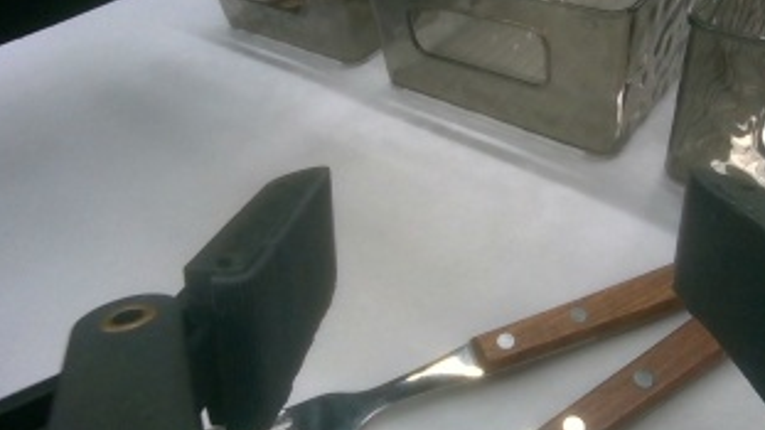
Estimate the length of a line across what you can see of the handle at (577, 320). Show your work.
Real size ≈ 1.3 cm
Opposite edges: (571, 303), (585, 340)
Size in the image = √((585 - 571)² + (340 - 303)²) = 40 px
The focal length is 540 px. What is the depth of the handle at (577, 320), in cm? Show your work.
Depth = focal length · real size / size in the image = 540 · 1.3 / 40 = 17.6 cm
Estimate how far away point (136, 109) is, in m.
0.345
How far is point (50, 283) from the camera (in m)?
0.240
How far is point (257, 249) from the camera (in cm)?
6.9
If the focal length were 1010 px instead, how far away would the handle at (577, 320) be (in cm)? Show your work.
Depth = focal length · real size / size in the image = 1010 · 1.3 / 40 = 32.8 cm
